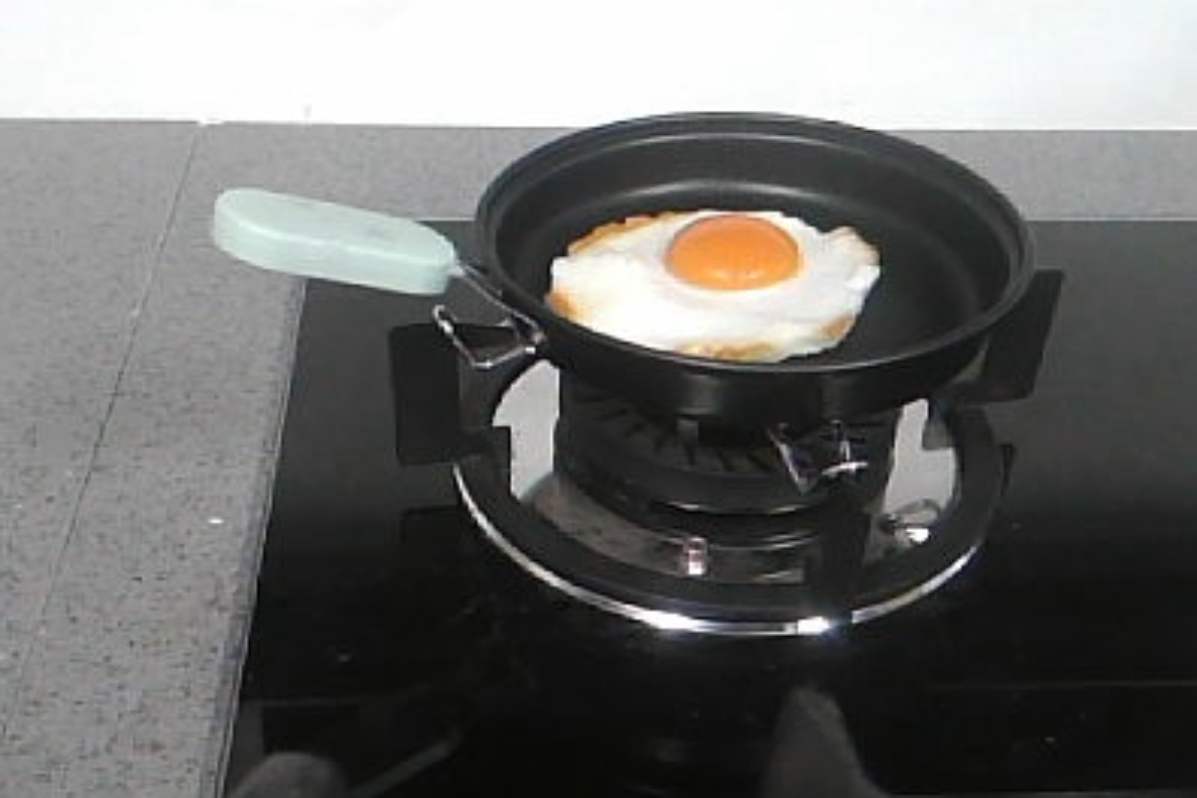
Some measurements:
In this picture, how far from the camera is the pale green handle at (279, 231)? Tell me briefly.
The pale green handle at (279, 231) is at a depth of 370 mm.
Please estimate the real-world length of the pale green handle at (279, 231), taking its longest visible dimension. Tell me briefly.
The estimated length of the pale green handle at (279, 231) is 62 mm.
